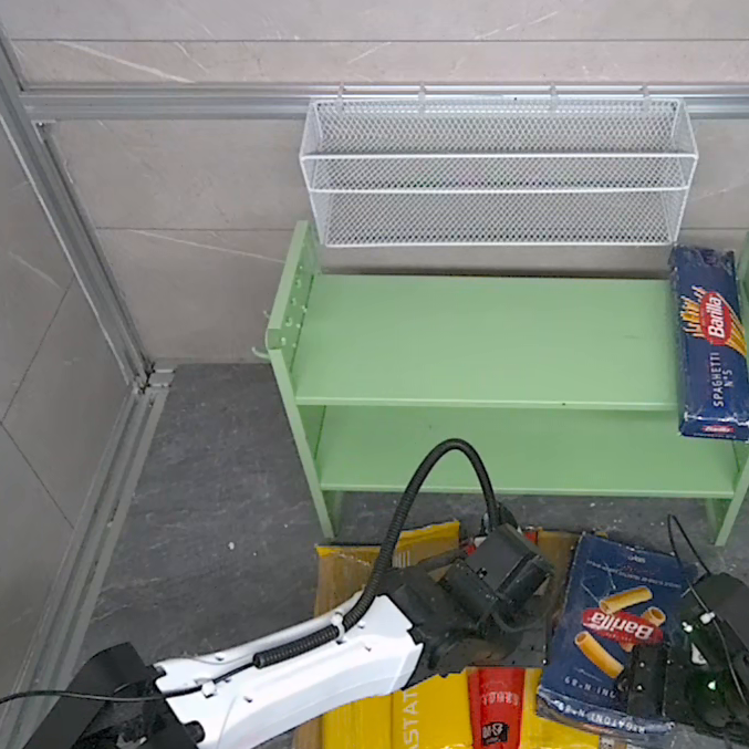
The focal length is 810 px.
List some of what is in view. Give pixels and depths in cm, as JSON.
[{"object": "white wire mesh basket", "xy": [365, 186], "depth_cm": 95.2}]
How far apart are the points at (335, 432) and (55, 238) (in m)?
0.46
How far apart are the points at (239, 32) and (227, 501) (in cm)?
56.8
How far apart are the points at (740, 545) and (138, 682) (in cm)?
77.1
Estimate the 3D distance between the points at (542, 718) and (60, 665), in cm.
57.2
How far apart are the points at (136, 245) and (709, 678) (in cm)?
91.6
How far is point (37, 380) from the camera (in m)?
1.00
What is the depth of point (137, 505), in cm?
107.2
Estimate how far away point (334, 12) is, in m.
0.87
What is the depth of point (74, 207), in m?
1.03
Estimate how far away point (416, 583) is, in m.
0.62
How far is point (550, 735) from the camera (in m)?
0.84
